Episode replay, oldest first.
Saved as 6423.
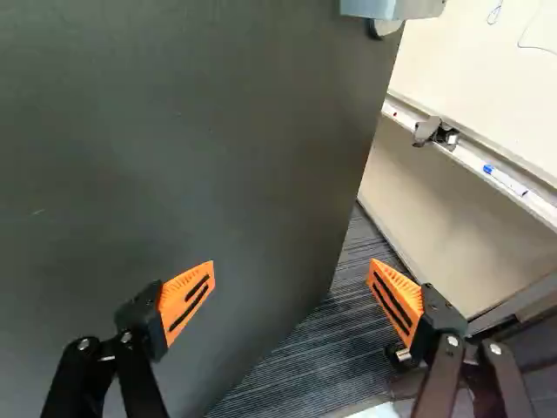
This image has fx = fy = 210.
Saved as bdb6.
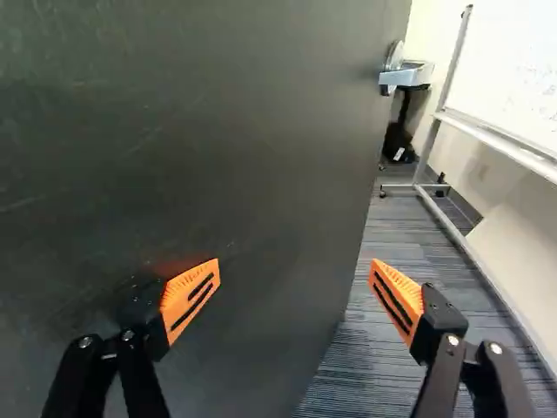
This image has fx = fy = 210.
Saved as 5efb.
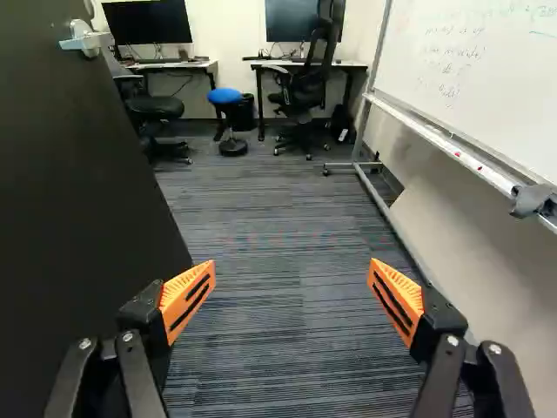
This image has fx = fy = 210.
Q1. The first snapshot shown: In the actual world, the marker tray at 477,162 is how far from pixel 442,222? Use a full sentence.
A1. Pixel 442,222 lies at a distance from the marker tray at 477,162 of about 36.4 centimetres.

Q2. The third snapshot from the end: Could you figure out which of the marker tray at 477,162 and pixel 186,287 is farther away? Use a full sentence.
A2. Looking at the marker tray at 477,162 and pixel 186,287, the one further back is the marker tray at 477,162.

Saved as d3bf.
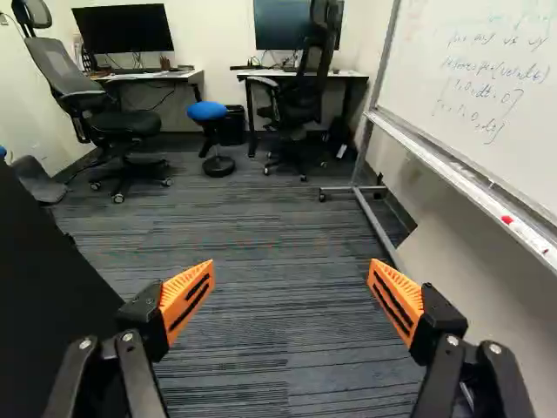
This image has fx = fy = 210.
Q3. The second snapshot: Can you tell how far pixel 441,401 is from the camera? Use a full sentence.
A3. In camera coordinates, pixel 441,401 has a depth of 7.7 centimetres.

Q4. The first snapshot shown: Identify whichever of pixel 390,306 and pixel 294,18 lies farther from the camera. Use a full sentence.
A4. Comparing how far pixel 390,306 and pixel 294,18 are from the camera, the farther is pixel 294,18.

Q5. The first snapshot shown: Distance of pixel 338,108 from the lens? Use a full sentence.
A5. From the lens, pixel 338,108 is about 32.3 centimetres away.

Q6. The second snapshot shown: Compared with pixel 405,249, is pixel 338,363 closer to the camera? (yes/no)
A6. Yes

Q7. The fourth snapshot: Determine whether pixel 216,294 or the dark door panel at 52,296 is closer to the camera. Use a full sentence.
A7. Depth-wise, of pixel 216,294 and the dark door panel at 52,296, the nearer is the dark door panel at 52,296.

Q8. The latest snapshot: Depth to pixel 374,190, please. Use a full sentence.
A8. The z-distance from the camera to pixel 374,190 is 169.2 centimetres.

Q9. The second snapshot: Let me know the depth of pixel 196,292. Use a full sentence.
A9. The camera depth at pixel 196,292 is 15.9 centimetres.

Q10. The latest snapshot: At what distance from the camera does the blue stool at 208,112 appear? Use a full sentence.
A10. The blue stool at 208,112 appears at a camera distance of 162.7 centimetres.

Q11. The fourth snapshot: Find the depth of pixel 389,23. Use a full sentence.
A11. Measured from the camera, pixel 389,23 is 102.5 centimetres away.

